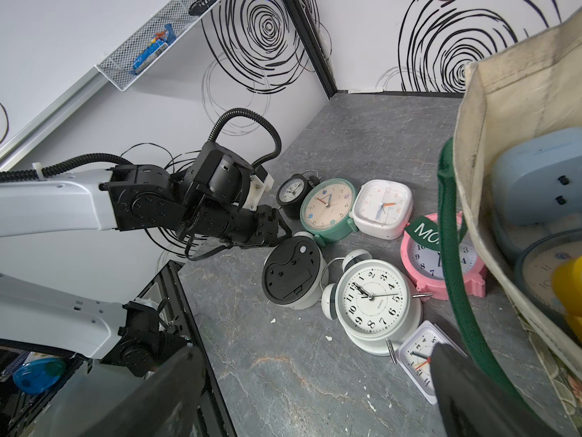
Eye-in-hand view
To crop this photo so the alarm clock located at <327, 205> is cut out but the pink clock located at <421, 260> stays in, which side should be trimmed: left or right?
left
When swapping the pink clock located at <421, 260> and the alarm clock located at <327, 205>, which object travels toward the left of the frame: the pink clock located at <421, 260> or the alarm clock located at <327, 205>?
the pink clock
